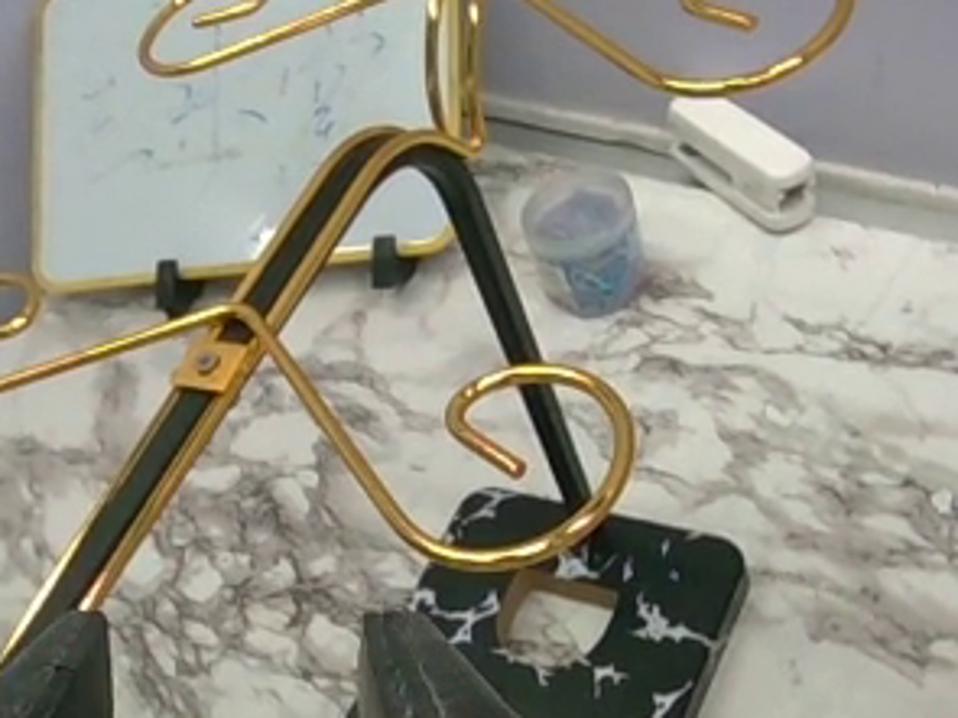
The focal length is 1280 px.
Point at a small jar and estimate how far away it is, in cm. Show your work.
Pixel: (582, 232)
Edges: (569, 170), (598, 317)
Apparent span = √((598 − 569)² + (317 − 170)²) = 150 px
Physical span ≈ 7.9 cm
Distance from the camera = focal length × physical span / apparent span = 1280 × 7.9 / 150 = 67.4 cm
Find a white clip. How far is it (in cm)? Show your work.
Pixel: (748, 160)
Edges: (718, 193), (767, 124)
Apparent span = √((767 − 718)² + (193 − 124)²) = 85 px
Physical span ≈ 4.3 cm
Distance from the camera = focal length × physical span / apparent span = 1280 × 4.3 / 85 = 64.8 cm
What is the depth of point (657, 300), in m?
0.680
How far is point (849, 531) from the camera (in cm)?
55.7
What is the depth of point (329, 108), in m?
0.770
